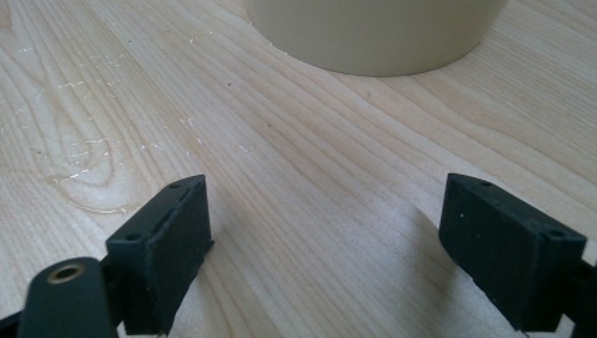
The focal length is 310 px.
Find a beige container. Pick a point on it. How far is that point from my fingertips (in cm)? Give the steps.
Where the fingertips would meet: pixel (322, 186), depth ≈ 11.2 cm
Beige container: pixel (378, 38), depth ≈ 12.1 cm
Forward = object depth − fingertip depth = 12.1 − 11.2 = 0.9 cm
Right of the fingertips ≈ 2.3 cm
Down from the fingertips ≈ -5.8 cm
Straight-line distance = √(forward² + right² + down²) = √(0.9² + 2.3² + (-5.8)²) = 6.3 cm
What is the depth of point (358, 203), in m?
0.108
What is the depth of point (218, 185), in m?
0.112
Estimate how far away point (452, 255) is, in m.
0.089
